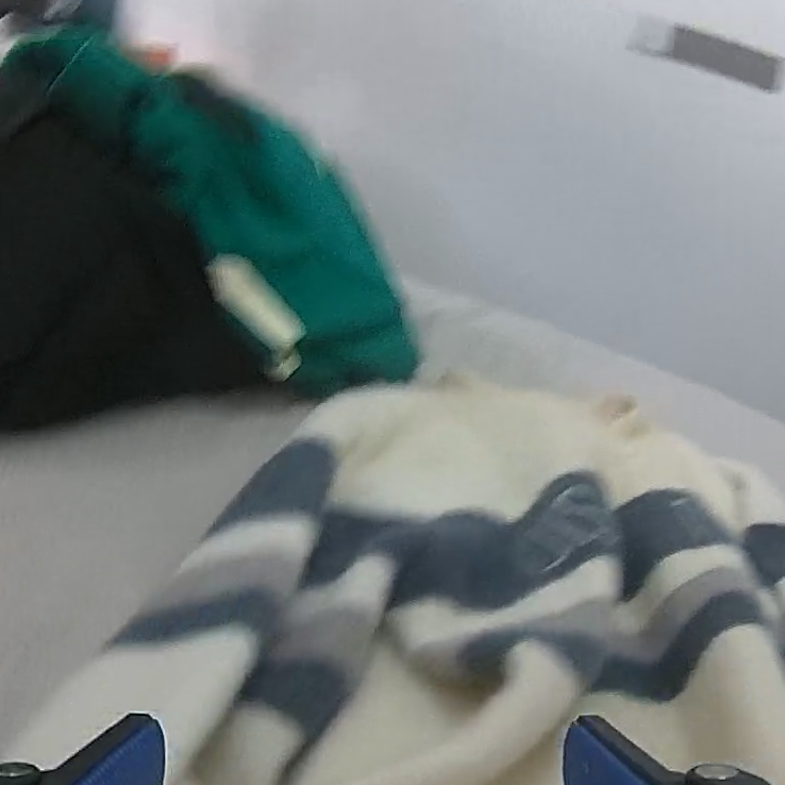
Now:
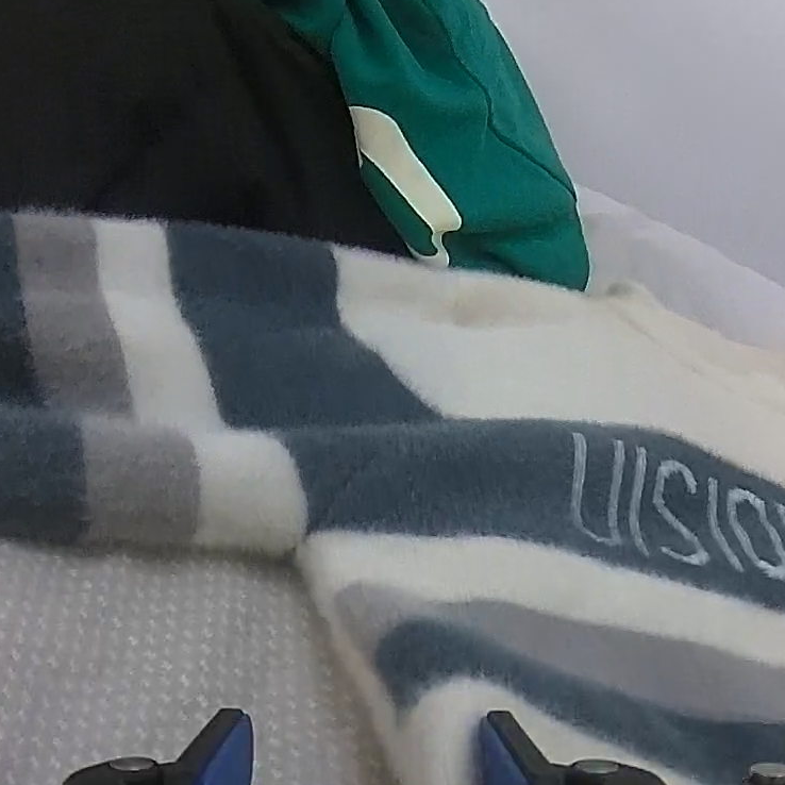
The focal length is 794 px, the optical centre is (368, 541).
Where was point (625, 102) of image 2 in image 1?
[478, 210]
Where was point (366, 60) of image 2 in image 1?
[221, 222]
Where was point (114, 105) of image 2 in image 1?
[36, 274]
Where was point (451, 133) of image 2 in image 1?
[296, 270]
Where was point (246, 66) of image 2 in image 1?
[132, 235]
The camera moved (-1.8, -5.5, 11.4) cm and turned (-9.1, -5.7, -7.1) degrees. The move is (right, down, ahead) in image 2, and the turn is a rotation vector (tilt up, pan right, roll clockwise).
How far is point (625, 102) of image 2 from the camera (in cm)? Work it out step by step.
Same point in image 1: (478, 210)
Lens distortion: too large to triangulate
Estimated depth ≈ 146.1 cm
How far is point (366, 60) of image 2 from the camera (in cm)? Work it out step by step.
Same point in image 1: (221, 222)
Lens distortion: too large to triangulate
Estimated depth ≈ 39.5 cm
